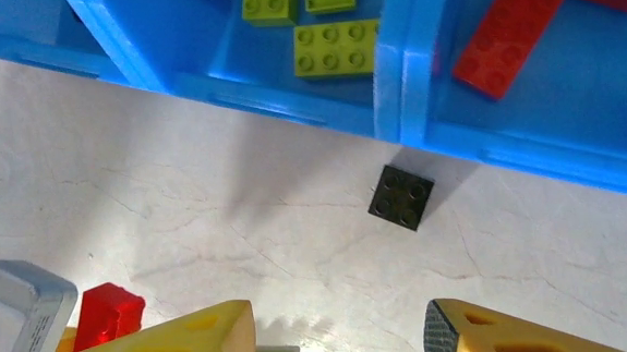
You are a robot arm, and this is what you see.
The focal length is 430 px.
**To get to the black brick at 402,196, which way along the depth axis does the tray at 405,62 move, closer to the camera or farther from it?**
farther

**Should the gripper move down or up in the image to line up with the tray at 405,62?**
up

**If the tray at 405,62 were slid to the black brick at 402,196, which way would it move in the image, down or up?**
down

